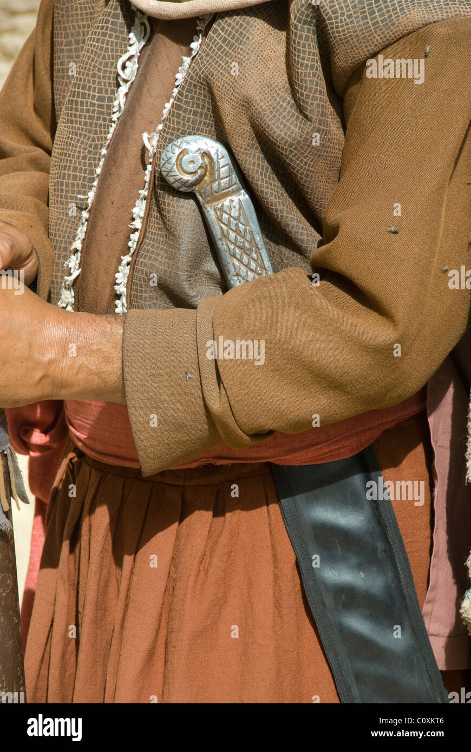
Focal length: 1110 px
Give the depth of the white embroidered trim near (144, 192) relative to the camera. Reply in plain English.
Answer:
The white embroidered trim near (144, 192) lies at roughly 107.9 centimeters from the camera.
